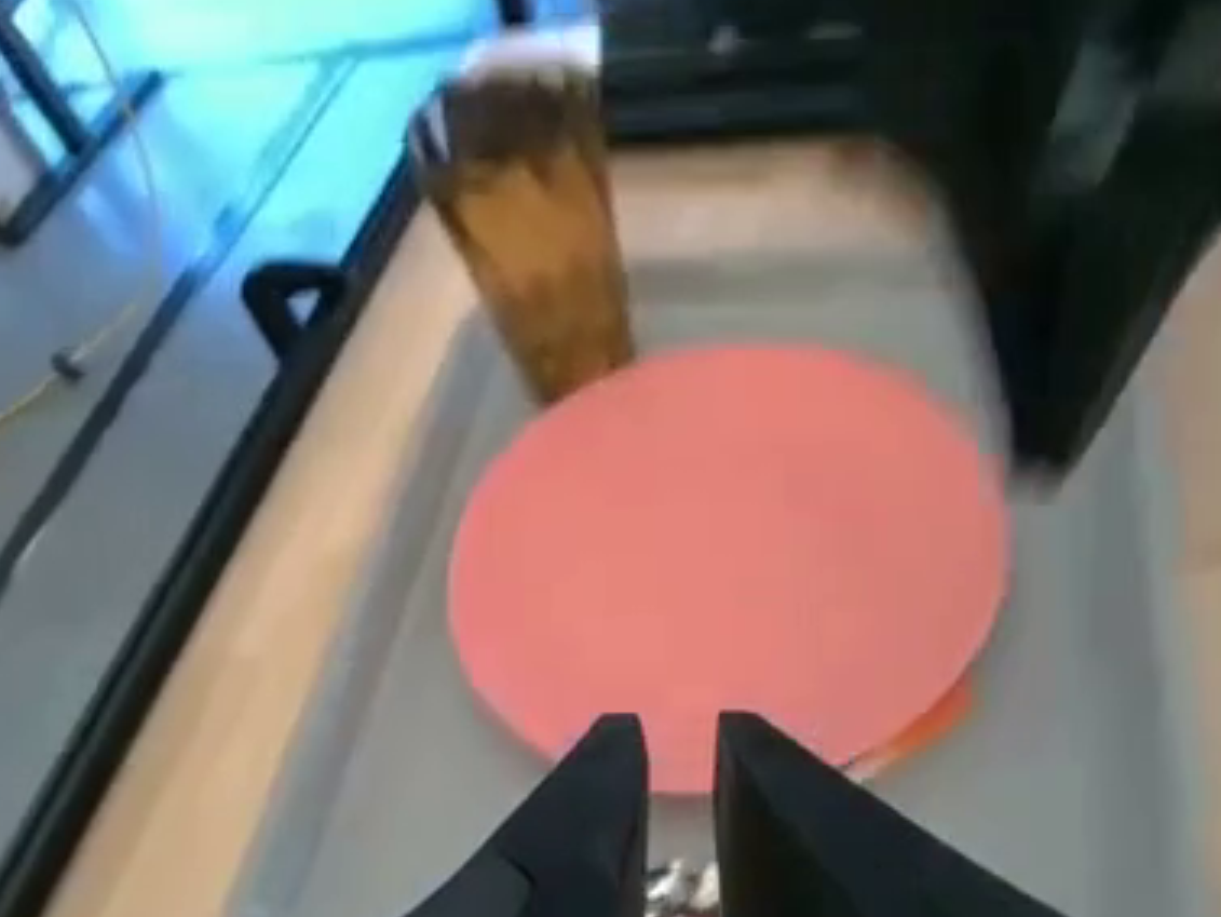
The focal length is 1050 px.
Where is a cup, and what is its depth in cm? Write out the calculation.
Pixel: (529, 215)
Edge pixels: (443, 229), (613, 207)
Size in pixels = sqrt((613 - 443)^2 + (229 - 207)^2) = 171 px
Real size: about 7.9 cm
Distance from the camera = focal length * real size / size in pixels = 1050 * 7.9 / 171 = 48.5 cm
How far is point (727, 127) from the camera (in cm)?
69.3
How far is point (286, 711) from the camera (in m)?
0.503
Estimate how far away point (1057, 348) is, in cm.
19.5
